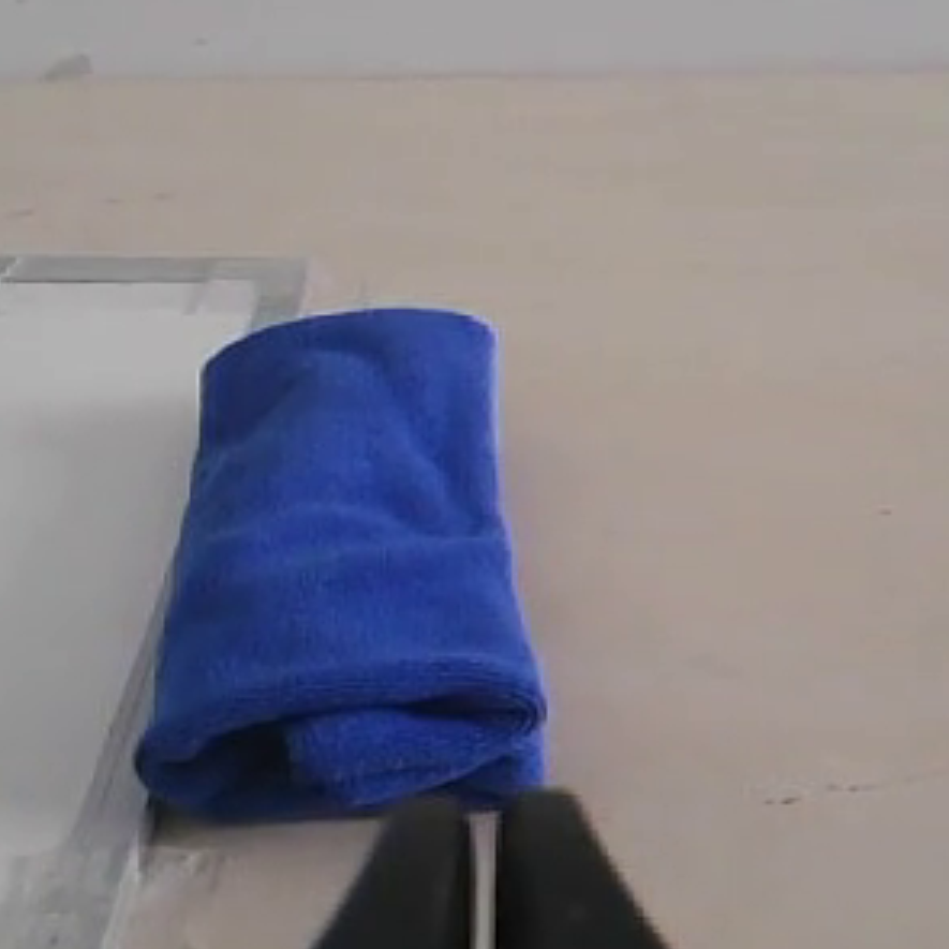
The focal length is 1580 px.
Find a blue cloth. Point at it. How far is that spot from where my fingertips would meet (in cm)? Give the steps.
Where the fingertips would meet: pixel (493, 902), depth ≈ 12.0 cm
Blue cloth: pixel (345, 673), depth ≈ 32.8 cm
Ahead = object depth − fingertip depth = 32.8 − 12.0 = 20.8 cm
Right of the fingertips ≈ -3.2 cm
Down from the fingertips ≈ 0.8 cm
Distance = √(ahead² + right² + down²) = √(20.8² + (-3.2)² + 0.8²) = 21.1 cm
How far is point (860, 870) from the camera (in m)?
0.331
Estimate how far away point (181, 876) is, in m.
0.336
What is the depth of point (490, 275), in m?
0.537
